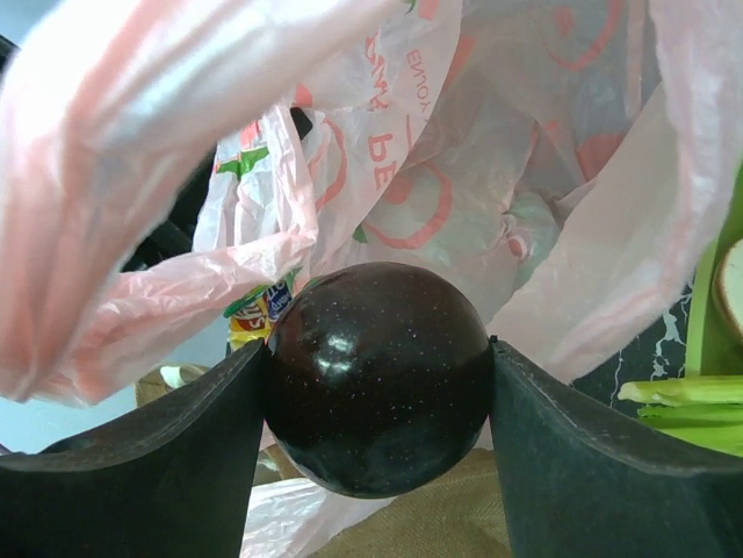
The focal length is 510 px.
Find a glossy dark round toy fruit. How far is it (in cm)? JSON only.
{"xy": [379, 407], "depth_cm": 11.6}
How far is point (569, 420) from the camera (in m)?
0.086
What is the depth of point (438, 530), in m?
0.381
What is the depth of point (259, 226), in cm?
18.4
